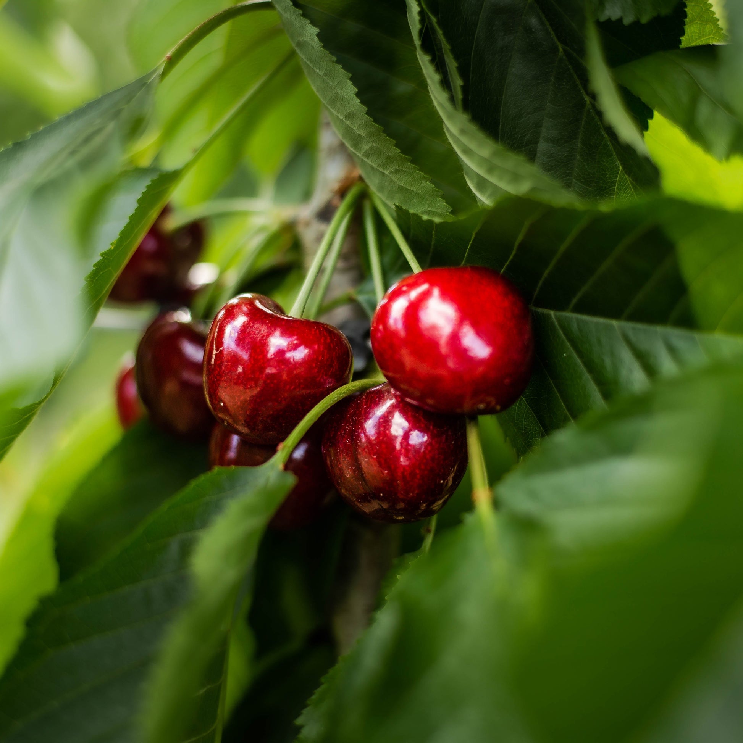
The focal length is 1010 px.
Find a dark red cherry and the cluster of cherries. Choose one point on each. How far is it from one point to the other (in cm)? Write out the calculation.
Dark red cherry: pixel (454, 340), depth ≈ 14.3 cm
Cluster of cherries: pixel (311, 360), depth ≈ 15.7 cm
Difference in the image plane ≈ 2.1 cm
Depth difference = 15.7 - 14.3 = 1.4 cm
Straight-line distance = sqrt(difference in the image plane^2 + depth difference^2) = sqrt(2.1^2 + 1.4^2) = 2.5 cm
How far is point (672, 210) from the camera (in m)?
0.131
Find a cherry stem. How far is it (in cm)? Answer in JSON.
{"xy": [325, 248], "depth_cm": 17.4}
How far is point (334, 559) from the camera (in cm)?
19.9
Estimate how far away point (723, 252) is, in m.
0.132
